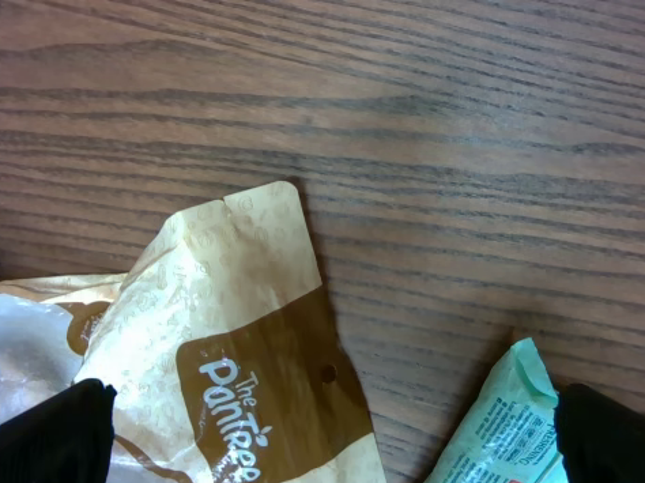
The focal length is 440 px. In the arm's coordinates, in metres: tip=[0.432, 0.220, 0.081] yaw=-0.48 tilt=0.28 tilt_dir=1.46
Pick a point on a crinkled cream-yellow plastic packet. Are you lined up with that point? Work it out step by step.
Crinkled cream-yellow plastic packet: at (242, 415)
Going straight down, the gripper lands at: (369, 294)
Error right in the image ≈ -0.043 m
Error up in the image ≈ -0.036 m
Image right, in the arm's axes = (cos(yaw), sin(yaw)) = (cos(-0.48), sin(-0.48)) = (0.887, -0.462)
Image up, in the arm's axes = (-sin(yaw), cos(yaw)) = (0.462, 0.887)
Move = error right × image right + error up × image up = -0.043 × (0.887, -0.462) + (-0.036) × (0.462, 0.887) = (-0.055, -0.012) m
New position = tip + move = (0.432, 0.220) + (-0.055, -0.012) = (0.377, 0.208) m
Distance to move = √((-0.055)² + (-0.012)²) = 0.056 m
Lined up (within 0.02 m)? 0.056 ≥ 0.02, so no
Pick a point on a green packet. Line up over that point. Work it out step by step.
Green packet: at (500, 456)
Going straight down, the gripper lands at: (369, 294)
Error right in the image ≈ 0.049 m
Error up in the image ≈ -0.051 m
Image right, in the arm's axes = (cos(yaw), sin(yaw)) = (cos(-0.48), sin(-0.48)) = (0.887, -0.462)
Image up, in the arm's axes = (-sin(yaw), cos(yaw)) = (0.462, 0.887)
Move = error right × image right + error up × image up = 0.049 × (0.887, -0.462) + (-0.051) × (0.462, 0.887) = (0.020, -0.068) m
New position = tip + move = (0.432, 0.220) + (0.020, -0.068) = (0.452, 0.152) m
Distance to move = √(0.020² + (-0.068)²) = 0.071 m
Lined up before the move (within 0.02 m)? 0.071 ≥ 0.02, so no
